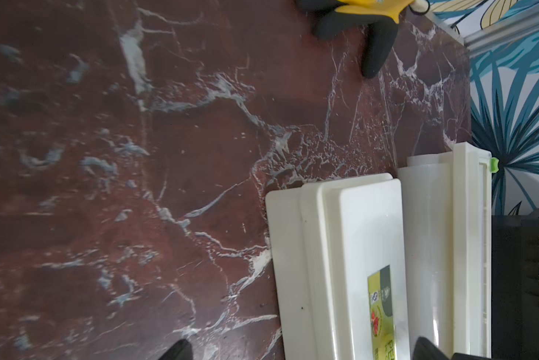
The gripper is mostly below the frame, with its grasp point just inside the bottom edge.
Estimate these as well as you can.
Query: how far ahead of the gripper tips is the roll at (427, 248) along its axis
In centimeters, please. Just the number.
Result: 20.9
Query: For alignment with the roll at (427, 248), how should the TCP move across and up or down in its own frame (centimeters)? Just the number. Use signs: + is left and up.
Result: -16.7, -10.6
